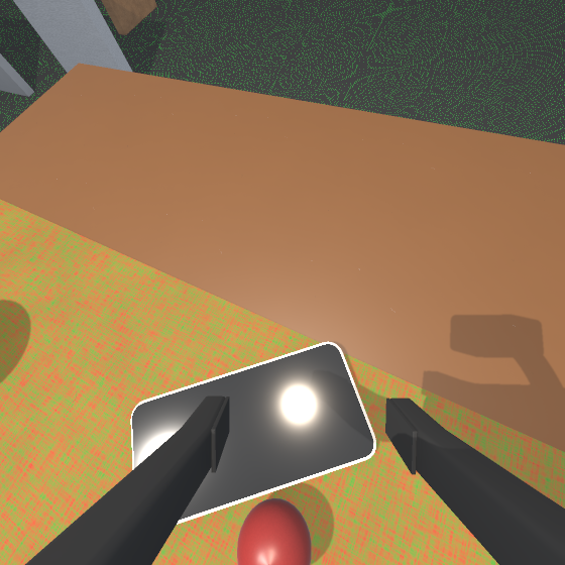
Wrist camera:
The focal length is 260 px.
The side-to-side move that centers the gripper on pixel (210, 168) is 4 inches to the left.
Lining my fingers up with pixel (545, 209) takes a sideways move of 9 inches to the right.
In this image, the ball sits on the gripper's left.
